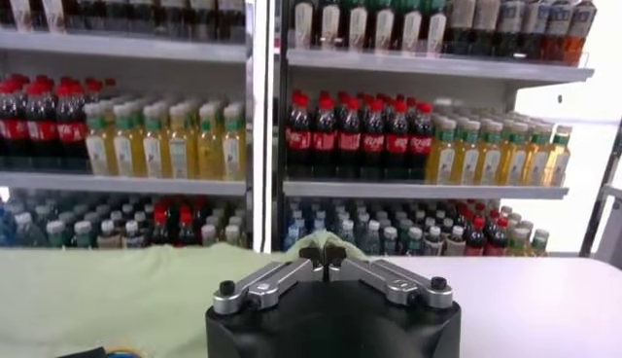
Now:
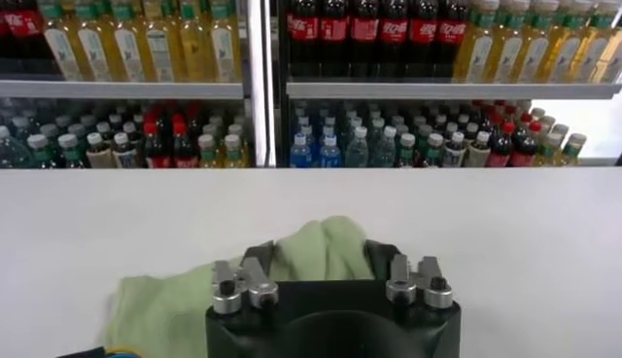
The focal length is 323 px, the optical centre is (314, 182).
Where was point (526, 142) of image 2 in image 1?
[497, 236]
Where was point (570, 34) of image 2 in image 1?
[517, 147]
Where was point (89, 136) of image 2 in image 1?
[103, 223]
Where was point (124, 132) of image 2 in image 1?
[135, 221]
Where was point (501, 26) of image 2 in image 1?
[461, 140]
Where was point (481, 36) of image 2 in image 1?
[445, 148]
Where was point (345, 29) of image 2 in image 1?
[333, 141]
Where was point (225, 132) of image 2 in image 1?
[226, 223]
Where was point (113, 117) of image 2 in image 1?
[125, 207]
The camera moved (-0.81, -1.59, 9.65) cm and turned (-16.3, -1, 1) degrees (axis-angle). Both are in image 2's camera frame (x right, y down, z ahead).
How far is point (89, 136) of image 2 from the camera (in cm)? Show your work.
In image 1: (103, 223)
Lens distortion: small
Without the rotation = (103, 223) rotated by (16.3, 1, -1) degrees = (110, 134)
Parallax in x = 110 - 89 = 21 px
Pixels from centre = 110 - 314 = -204 px
Depth = (focal length × move right - pixels from centre × move ahead) / parallax = (323 × (-0.81) - (-204) × 9.65) / 21 = (-261.63 - (-1968.6)) / 21 = 1706.97 / 21 = 81.3 cm
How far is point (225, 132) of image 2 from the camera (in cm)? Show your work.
In image 1: (226, 223)
Lens distortion: small
Without the rotation = (226, 223) rotated by (16.3, 1, -1) degrees = (232, 132)
Parallax in x = 232 - 225 = 7 px, too small to triangulate
Depth by eye ≈ 93.7 cm
